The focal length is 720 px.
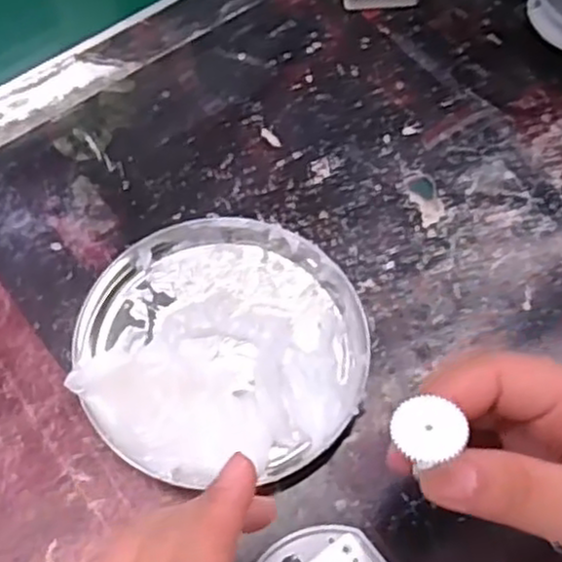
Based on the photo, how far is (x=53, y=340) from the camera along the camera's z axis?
0.33 meters

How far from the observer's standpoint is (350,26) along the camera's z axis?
1.410ft

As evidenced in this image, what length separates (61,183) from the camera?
37.3 centimetres

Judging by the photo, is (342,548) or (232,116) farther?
(232,116)

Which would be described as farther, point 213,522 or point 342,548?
point 342,548

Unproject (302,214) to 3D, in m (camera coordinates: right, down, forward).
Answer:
(0.009, -0.031, 0.368)

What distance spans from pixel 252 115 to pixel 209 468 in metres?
0.20

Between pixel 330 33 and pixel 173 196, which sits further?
pixel 330 33

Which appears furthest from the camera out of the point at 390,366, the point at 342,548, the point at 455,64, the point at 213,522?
the point at 455,64

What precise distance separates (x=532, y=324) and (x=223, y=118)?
18.9 centimetres

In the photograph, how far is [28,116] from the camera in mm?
394

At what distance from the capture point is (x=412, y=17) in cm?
43.8

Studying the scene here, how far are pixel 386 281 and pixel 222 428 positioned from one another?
111 mm

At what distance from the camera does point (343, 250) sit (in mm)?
358

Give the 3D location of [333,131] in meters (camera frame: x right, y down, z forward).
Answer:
(0.026, -0.075, 0.394)

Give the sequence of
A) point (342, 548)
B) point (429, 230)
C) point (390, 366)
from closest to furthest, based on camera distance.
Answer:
point (342, 548), point (390, 366), point (429, 230)

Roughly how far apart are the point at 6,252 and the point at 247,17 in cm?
19.5

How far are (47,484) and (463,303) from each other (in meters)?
0.21

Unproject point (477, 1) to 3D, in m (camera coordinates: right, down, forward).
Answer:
(0.110, -0.155, 0.444)

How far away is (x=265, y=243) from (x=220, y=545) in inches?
7.34

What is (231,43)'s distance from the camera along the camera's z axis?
423 mm

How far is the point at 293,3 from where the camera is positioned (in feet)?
1.44

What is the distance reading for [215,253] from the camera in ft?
1.16
